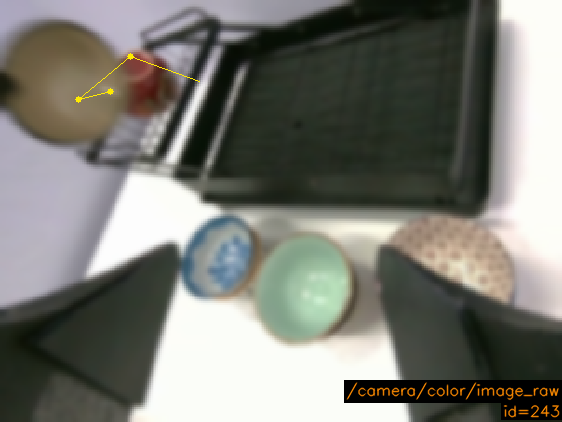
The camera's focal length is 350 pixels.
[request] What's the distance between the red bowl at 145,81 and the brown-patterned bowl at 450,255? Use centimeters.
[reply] around 51.3 centimeters
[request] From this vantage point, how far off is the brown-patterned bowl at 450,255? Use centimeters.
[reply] around 35.4 centimeters
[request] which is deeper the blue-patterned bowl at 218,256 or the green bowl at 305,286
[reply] the blue-patterned bowl
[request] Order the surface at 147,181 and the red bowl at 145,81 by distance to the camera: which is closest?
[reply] the red bowl at 145,81
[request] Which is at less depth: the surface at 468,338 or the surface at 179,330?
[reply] the surface at 468,338
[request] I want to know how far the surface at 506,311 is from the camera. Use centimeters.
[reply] around 7.7 centimeters
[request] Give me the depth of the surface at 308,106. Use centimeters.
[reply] around 56.2 centimeters
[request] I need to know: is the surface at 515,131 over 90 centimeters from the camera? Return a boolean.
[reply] false
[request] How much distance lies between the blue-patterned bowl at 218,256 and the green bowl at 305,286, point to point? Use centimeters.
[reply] around 16.1 centimeters
